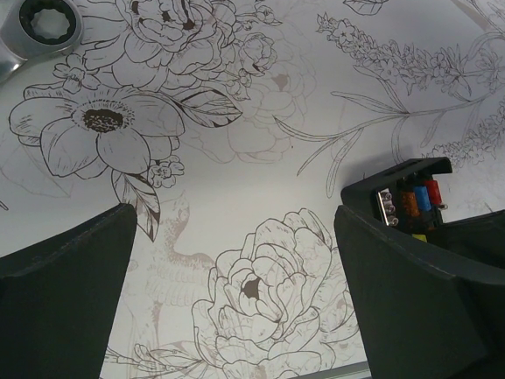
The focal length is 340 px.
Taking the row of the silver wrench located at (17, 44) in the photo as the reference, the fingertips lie below it.
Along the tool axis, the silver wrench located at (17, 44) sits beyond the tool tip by 9 cm.
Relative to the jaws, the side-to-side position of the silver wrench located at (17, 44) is 11 cm left.
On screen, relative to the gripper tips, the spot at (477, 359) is lower.
